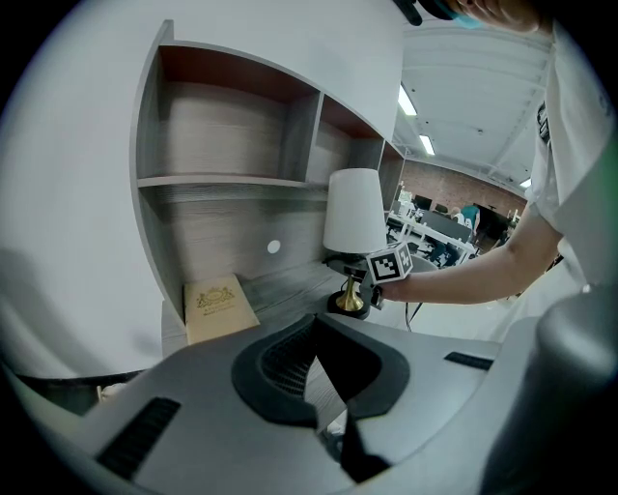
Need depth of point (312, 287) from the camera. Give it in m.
Roughly 0.516 m.
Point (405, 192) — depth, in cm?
About 248.5 cm.
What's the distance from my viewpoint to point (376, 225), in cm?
It's 28.7 cm away.
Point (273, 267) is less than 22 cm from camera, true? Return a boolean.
False
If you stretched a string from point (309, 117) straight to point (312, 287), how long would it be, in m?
Approximately 0.504 m.
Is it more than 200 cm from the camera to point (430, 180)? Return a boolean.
True
